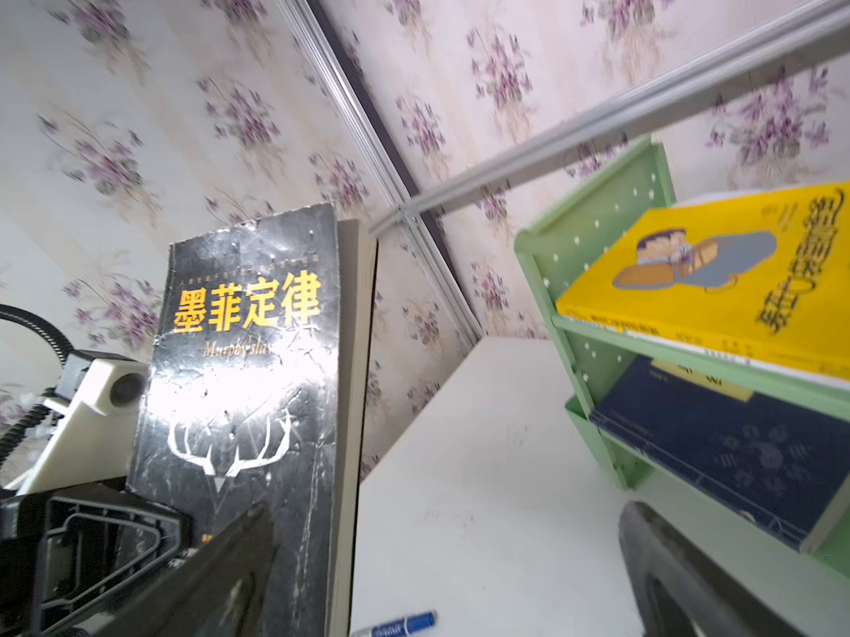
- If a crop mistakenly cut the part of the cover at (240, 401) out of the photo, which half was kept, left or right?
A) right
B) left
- A
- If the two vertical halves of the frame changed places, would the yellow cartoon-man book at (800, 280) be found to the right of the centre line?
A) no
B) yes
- A
